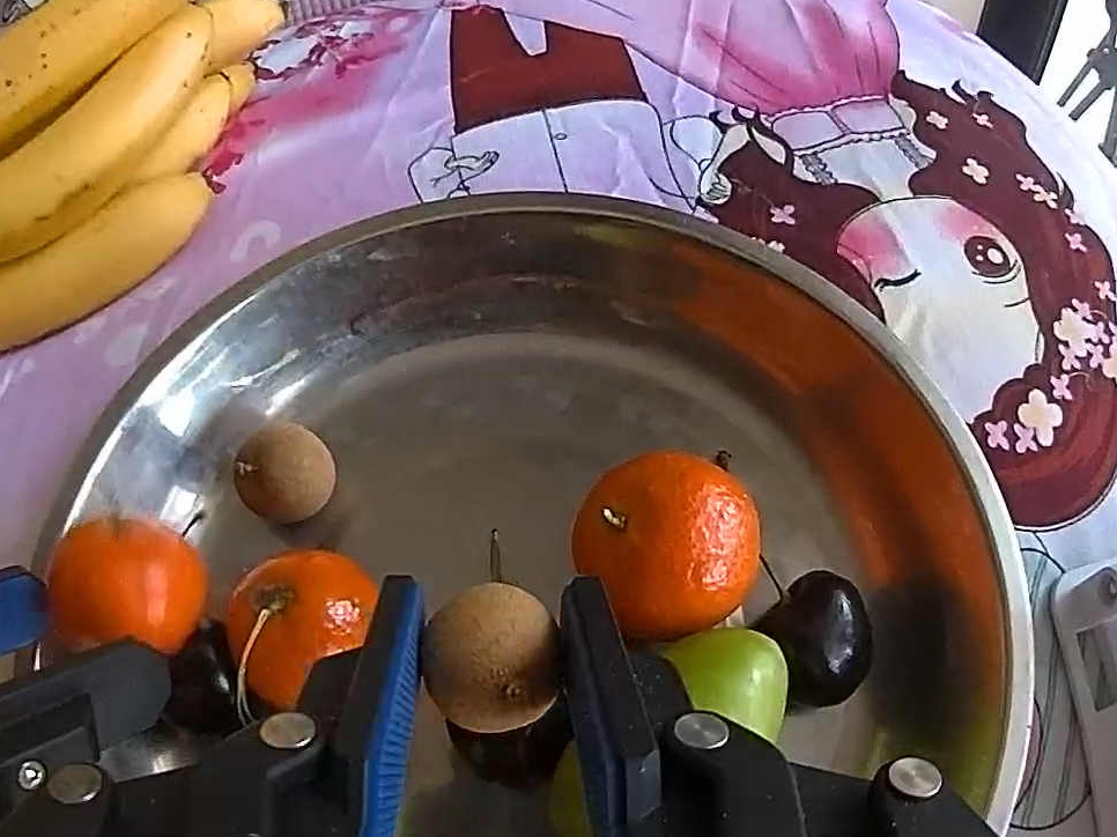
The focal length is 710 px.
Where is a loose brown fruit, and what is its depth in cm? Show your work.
Position in the image: (286, 468)
Edges: (247, 436), (323, 513)
Span in pixels = sqrt((323 - 247)**2 + (513 - 436)**2) = 108 px
True span ~ 2.8 cm
Depth = focal length * true span / span in pixels = 710 * 2.8 / 108 = 18.4 cm
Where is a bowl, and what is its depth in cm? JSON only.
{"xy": [933, 428], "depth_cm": 14.4}
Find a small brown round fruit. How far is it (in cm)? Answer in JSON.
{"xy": [489, 657], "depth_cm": 10.6}
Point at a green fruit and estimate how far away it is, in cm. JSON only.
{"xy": [730, 675], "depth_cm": 12.2}
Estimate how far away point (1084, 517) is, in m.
0.151
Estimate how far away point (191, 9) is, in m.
0.236
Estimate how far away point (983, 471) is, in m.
0.134
